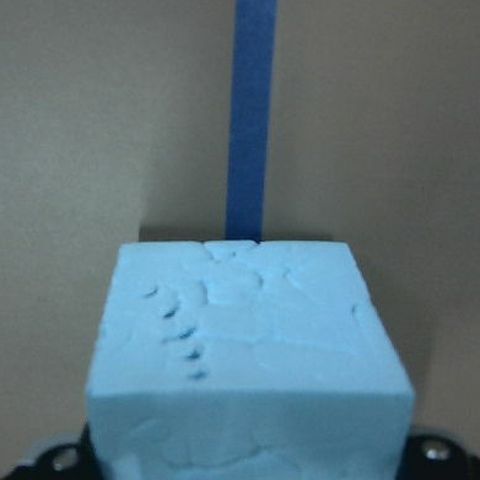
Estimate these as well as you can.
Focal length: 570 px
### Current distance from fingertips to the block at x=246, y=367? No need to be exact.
6 cm.

